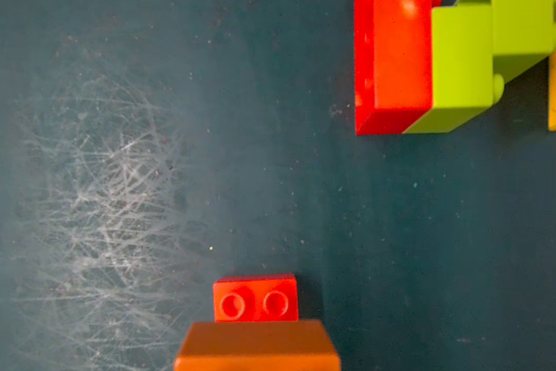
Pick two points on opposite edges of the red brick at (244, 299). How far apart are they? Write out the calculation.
Physical size ≈ 3.3 cm
Edge pixels: (213, 301), (297, 297)
Apparent size = sqrt((297 - 213)^2 + (301 - 297)^2) = 84 px
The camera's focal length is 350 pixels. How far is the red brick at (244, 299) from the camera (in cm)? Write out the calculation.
Depth = focal length * physical size / apparent size = 350 * 3.3 / 84 = 13.8 cm
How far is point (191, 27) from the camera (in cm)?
15.5
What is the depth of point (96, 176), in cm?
15.6
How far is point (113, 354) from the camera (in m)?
0.154
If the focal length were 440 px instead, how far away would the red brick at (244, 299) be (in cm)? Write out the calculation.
Depth = focal length * physical size / apparent size = 440 * 3.3 / 84 = 17.3 cm
